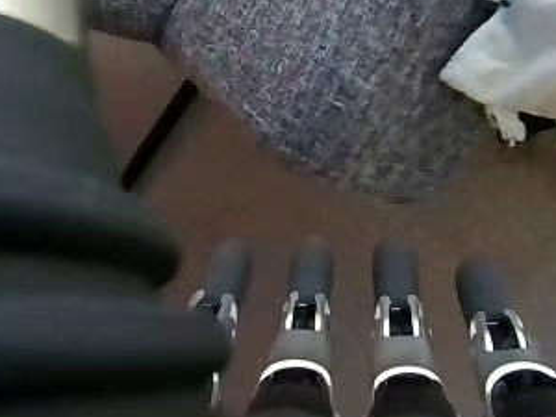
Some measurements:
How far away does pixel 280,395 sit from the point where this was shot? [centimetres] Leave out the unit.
10.8
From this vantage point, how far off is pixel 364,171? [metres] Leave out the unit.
0.347
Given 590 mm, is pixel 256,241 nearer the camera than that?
no
